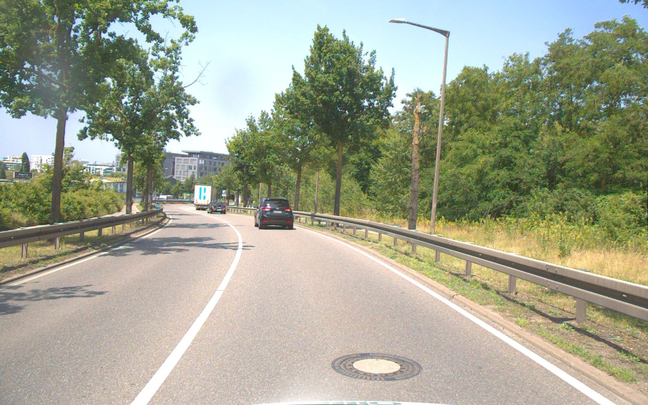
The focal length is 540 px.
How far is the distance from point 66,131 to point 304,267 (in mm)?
8270

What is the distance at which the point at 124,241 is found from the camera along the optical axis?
18218mm

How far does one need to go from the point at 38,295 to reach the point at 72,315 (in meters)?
1.72

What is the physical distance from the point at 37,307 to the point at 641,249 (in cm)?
1365

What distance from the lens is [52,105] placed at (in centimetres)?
1460

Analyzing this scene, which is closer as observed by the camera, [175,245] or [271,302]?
[271,302]

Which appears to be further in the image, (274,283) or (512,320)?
(274,283)

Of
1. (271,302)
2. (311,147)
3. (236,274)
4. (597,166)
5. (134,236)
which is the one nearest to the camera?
(271,302)

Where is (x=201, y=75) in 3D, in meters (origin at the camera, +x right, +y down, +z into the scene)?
(-6.44, -5.95, 27.51)

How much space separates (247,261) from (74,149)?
34.9 meters

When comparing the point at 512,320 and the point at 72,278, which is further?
the point at 72,278

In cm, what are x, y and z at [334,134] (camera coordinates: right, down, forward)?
(27, -326, 2870)

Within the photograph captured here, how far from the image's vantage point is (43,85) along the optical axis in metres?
16.1

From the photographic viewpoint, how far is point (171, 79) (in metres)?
26.9

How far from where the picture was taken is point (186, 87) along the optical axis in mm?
27437

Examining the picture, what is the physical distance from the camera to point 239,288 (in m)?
9.51

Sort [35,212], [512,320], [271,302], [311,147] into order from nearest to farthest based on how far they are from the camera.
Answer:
1. [512,320]
2. [271,302]
3. [35,212]
4. [311,147]

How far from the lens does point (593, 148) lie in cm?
2767

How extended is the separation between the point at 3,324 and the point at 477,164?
30.4 metres

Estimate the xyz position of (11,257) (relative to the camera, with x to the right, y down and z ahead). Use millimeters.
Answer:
(-7440, 1297, 12783)

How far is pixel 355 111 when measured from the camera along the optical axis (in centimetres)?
3064

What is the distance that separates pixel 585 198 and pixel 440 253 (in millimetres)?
17668

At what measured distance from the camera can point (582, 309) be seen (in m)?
7.69
